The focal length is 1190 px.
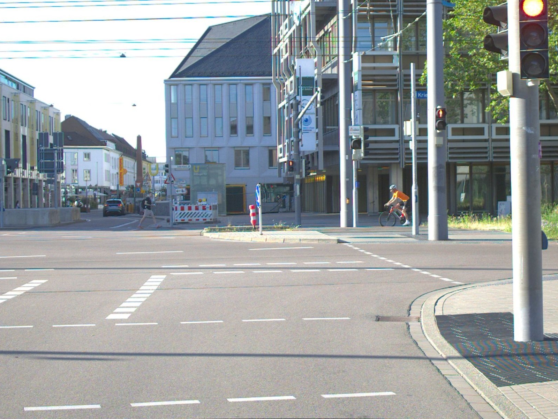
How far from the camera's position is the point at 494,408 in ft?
27.3

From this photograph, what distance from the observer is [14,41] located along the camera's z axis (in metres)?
33.7

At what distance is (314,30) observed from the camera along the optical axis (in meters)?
71.8

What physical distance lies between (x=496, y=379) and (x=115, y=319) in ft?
18.1

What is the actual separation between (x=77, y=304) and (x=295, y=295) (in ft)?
9.81

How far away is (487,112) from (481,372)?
58981 millimetres

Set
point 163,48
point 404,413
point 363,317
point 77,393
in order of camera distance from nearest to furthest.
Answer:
point 404,413, point 77,393, point 363,317, point 163,48

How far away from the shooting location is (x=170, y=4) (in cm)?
3412

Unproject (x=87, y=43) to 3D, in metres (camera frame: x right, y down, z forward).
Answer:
(-5.39, -4.64, 33.61)

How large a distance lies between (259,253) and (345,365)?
15395 millimetres

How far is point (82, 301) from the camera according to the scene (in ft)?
51.7

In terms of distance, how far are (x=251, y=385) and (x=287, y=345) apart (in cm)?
228

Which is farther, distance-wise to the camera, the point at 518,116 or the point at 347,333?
the point at 518,116

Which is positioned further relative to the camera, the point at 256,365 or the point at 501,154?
the point at 501,154

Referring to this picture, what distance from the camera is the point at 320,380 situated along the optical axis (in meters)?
9.32

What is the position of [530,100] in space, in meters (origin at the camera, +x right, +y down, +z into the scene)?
(14.35, -6.16, 67.98)

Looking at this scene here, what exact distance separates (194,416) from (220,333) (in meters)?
4.28

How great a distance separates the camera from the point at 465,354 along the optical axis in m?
10.9

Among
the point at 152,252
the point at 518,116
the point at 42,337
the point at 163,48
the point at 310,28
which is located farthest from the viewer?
the point at 310,28

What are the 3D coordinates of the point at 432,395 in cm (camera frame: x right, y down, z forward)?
(113, 136, 877)

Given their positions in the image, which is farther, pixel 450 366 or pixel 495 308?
pixel 495 308

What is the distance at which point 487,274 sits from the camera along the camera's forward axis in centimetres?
2024

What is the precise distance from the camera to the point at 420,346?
1140 cm
